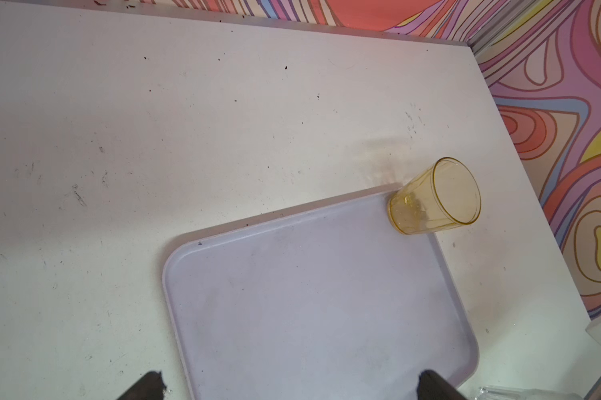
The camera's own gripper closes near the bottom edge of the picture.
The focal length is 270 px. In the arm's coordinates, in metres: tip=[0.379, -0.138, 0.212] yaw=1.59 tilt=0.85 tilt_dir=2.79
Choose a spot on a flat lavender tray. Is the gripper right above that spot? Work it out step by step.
Flat lavender tray: pixel (319, 332)
Where the gripper would land: (212, 351)
Gap right in the picture ≈ 0.121 m
Gap up in the picture ≈ 0.015 m
Picture right, in the arm's axes = (cos(yaw), sin(yaw)) = (cos(1.59), sin(1.59)) = (-0.019, 1.000)
Picture up, in the arm's axes = (-sin(yaw), cos(yaw)) = (-1.000, -0.019)
Move = gap right × picture right + gap up × picture up = 0.121 × (-0.019, 1.000) + 0.015 × (-1.000, -0.019) = (-0.017, 0.121) m
Target = tip + move = (0.379, -0.138) + (-0.017, 0.121) = (0.362, -0.017) m
Length of the move = √((-0.017)² + 0.121²) = 0.122 m
Lined up (within 0.02 m)? 0.122 ≥ 0.02, so no
